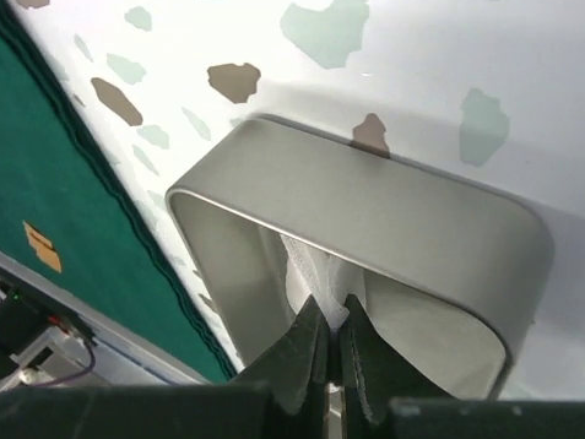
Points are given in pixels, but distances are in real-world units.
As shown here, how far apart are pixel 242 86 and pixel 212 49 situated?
0.035 feet

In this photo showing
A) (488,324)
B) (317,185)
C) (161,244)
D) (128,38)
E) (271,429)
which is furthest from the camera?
(161,244)

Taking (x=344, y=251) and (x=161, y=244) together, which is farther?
(x=161, y=244)

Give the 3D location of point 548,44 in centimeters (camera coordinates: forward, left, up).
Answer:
(7.2, -4.0, 2.7)

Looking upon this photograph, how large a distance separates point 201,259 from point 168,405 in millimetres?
105

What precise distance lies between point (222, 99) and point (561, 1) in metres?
0.09

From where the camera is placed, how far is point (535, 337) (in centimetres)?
12.0

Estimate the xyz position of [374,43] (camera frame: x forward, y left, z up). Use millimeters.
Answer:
(91, -16, 33)

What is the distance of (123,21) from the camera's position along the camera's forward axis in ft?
0.44

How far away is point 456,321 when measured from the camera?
0.414 feet

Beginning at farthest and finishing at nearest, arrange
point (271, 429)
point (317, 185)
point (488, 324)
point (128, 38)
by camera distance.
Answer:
point (128, 38) > point (317, 185) > point (488, 324) > point (271, 429)

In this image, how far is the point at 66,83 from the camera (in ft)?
0.59

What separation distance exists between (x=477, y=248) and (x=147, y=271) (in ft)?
0.71

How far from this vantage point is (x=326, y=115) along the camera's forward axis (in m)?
0.11

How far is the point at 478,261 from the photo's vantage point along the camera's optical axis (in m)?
0.09

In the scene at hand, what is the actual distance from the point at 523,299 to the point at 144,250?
0.20 m

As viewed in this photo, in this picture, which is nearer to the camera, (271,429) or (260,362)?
(271,429)

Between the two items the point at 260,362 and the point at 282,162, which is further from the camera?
the point at 282,162

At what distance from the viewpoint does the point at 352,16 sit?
91 millimetres

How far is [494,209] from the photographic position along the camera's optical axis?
3.67 inches

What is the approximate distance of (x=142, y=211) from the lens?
0.729 feet

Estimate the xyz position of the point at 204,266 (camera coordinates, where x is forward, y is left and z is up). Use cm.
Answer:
(13.9, 2.5, -1.3)

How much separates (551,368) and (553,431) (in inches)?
4.46
